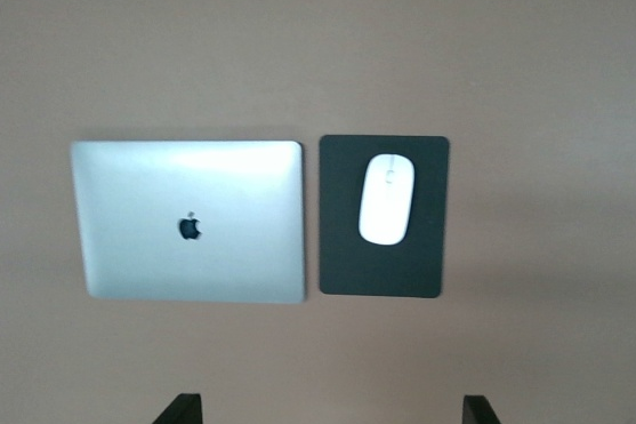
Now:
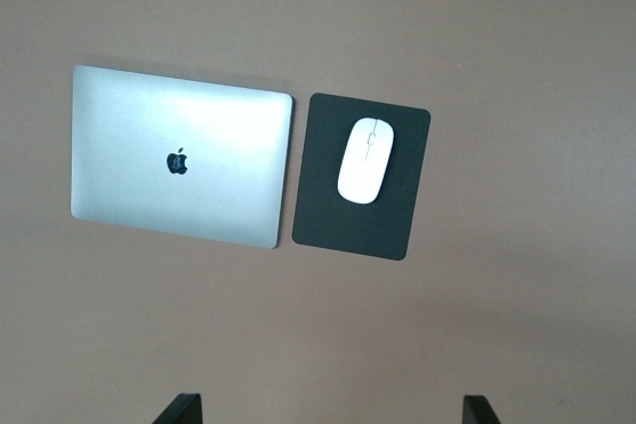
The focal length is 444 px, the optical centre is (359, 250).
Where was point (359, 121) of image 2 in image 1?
[374, 159]
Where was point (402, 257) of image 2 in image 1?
[437, 294]
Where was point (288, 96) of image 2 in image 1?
[295, 143]
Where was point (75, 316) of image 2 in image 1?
[108, 395]
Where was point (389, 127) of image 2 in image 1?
[408, 161]
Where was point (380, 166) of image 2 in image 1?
[404, 203]
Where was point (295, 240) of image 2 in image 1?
[323, 291]
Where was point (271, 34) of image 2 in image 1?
[268, 81]
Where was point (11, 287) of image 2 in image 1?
[40, 375]
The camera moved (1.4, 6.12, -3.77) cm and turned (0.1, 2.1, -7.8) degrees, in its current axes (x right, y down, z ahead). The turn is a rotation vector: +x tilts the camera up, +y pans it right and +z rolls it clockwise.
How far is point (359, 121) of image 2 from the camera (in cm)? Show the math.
Same point in image 1: (374, 159)
Lens distortion: small
With the camera's turn undone = (374, 159) rotated by (-0.1, -2.1, 7.8) degrees = (370, 162)
Disparity in y = 162 − 121 = 41 px
Pixels from centre = 162 − 250 = -88 px
Depth = (focal length × move down − pixels from centre × move ahead) / disparity = (444 × 6.12 − (-88) × (-3.77)) / 41 = (2717.28 − 331.76) / 41 = 2385.52 / 41 = 58.2 cm
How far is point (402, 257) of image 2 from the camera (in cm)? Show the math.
Same point in image 1: (437, 294)
Lens distortion: small
With the camera's turn undone = (437, 294) rotated by (-0.1, -2.1, 7.8) degrees = (414, 304)
Disparity in y = 304 − 257 = 47 px
Pixels from centre = 304 − 250 = 54 px
Depth = (focal length × move down − pixels from centre × move ahead) / disparity = (444 × 6.12 − 54 × (-3.77)) / 47 = (2717.28 − (-203.58)) / 47 = 2920.86 / 47 = 62.1 cm
